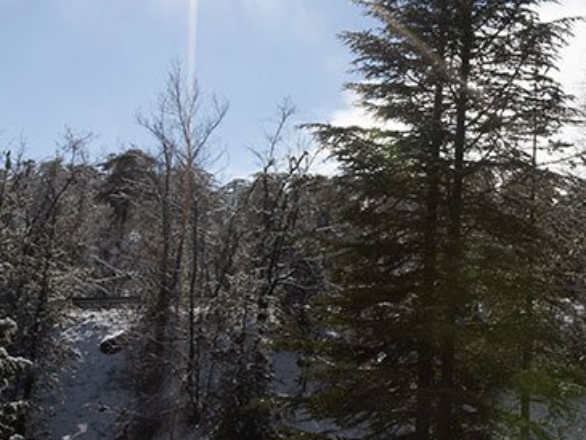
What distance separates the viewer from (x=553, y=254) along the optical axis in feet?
38.8

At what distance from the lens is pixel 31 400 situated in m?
25.5

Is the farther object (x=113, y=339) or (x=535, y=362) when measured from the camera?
(x=113, y=339)

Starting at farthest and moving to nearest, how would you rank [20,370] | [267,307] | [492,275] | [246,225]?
[246,225] → [267,307] → [20,370] → [492,275]

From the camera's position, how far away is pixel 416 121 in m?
11.9

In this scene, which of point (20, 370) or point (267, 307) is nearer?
point (20, 370)

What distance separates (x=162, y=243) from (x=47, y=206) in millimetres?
11121

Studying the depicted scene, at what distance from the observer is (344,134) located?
12415 mm

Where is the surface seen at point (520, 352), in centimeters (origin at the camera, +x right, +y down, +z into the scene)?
(412, 240, 1130)

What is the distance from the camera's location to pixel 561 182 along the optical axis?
11.4 m

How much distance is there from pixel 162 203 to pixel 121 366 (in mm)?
7516

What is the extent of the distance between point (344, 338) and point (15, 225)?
22.3m

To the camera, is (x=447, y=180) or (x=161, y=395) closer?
(x=447, y=180)

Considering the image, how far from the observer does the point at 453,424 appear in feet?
36.4

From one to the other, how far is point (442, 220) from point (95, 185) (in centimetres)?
4421

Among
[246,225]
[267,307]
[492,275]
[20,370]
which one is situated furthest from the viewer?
[246,225]

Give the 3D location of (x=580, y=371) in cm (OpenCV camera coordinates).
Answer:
(632, 336, 1357)

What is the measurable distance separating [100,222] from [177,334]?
27.8 metres

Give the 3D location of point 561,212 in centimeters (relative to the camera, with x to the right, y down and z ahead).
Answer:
(603, -14, 1386)

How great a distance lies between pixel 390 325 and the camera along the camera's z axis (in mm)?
11624

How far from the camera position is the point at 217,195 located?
31388 millimetres

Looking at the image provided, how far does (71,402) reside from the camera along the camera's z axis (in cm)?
2705

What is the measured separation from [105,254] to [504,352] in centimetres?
4464
